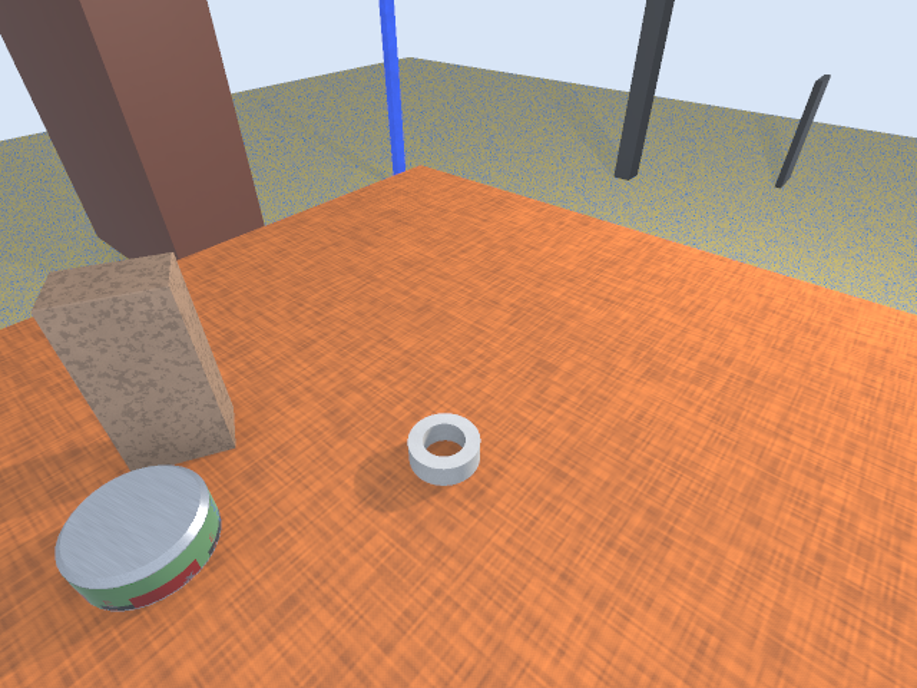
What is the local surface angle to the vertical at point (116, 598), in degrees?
0 degrees
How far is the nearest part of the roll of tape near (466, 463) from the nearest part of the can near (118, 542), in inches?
5.2 inches
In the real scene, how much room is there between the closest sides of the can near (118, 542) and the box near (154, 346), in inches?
1.0 inches
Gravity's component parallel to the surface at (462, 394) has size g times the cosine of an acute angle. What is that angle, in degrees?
90 degrees
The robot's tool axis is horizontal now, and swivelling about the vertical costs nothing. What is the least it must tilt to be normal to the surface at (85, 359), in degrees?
0 degrees
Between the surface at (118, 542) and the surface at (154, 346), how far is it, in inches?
4.6 inches
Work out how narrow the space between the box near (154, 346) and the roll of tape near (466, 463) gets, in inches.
5.3 inches
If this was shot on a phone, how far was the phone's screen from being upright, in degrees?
38 degrees
